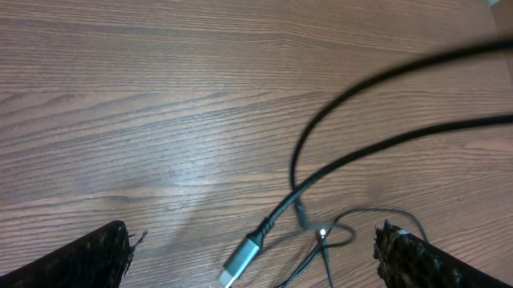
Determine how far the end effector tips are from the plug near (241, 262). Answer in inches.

roughly 10.7 in

